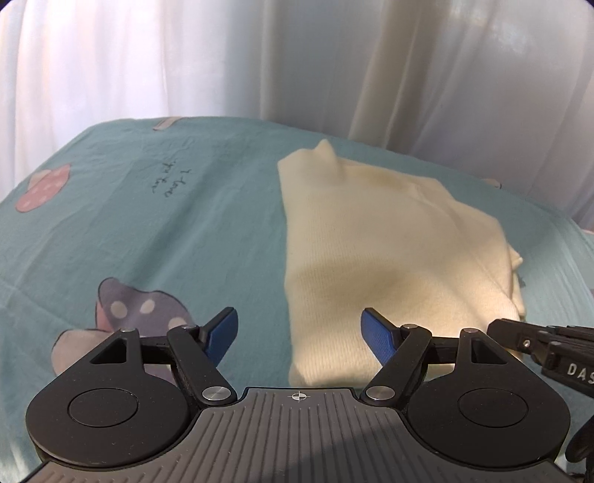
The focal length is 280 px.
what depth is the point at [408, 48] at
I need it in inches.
about 13.1 in

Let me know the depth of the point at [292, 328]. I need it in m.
about 0.171 m

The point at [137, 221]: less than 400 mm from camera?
yes

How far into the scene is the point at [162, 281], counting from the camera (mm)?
about 217 mm

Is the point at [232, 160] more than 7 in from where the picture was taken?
yes

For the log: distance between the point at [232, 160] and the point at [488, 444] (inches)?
about 15.2 in

